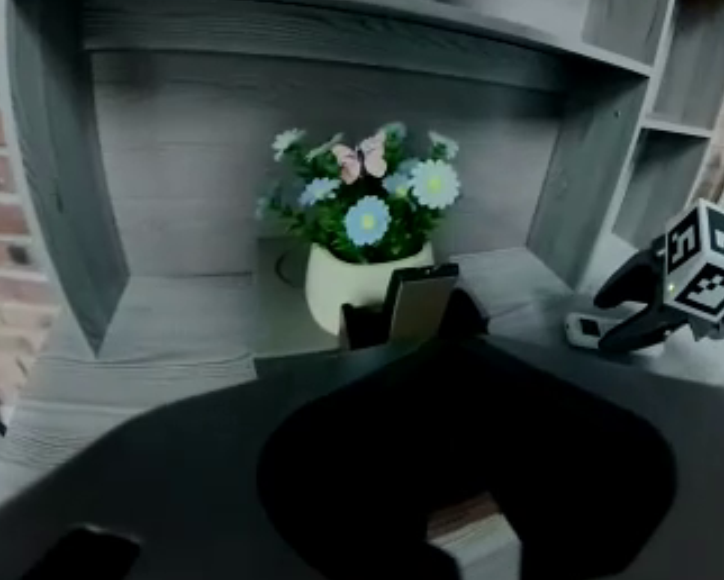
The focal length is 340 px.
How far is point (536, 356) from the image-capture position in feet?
0.28

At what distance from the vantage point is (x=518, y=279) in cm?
49.0

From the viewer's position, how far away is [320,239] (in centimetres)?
30.4

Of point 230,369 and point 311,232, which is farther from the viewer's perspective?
point 230,369

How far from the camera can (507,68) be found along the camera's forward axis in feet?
1.07

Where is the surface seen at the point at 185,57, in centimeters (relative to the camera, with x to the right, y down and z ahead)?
(-19.3, -21.4, 28.4)

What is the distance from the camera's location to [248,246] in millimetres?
447

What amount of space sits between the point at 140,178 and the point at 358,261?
0.904 ft

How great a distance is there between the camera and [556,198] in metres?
0.46

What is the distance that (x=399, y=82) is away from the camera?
0.34m

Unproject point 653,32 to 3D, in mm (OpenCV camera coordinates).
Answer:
(333, -282, 219)

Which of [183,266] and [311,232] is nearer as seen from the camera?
[311,232]

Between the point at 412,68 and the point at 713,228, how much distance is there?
1.141ft

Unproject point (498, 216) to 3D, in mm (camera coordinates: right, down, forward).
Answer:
(215, -110, 506)

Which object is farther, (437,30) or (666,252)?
(437,30)

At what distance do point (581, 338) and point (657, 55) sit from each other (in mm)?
365

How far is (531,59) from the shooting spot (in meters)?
0.32

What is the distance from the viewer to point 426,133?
389 mm

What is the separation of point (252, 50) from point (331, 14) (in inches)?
3.39

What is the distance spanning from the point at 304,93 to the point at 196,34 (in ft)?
0.41

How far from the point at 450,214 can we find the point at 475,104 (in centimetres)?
16.9
